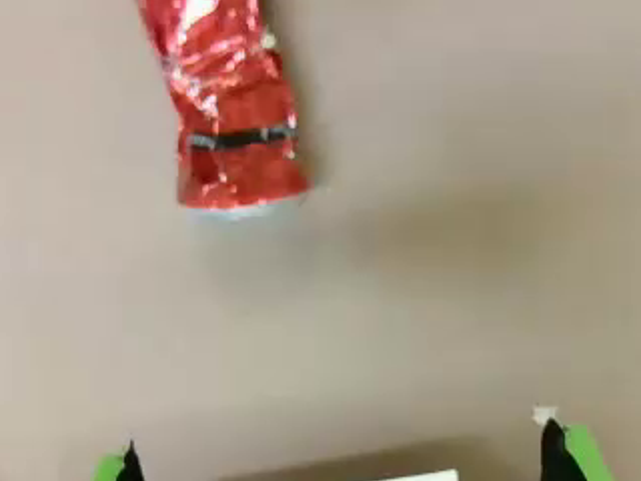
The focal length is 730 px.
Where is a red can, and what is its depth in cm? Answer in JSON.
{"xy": [217, 33], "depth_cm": 23.5}
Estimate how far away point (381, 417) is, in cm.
31.8
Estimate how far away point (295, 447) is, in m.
0.328
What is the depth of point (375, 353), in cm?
30.8
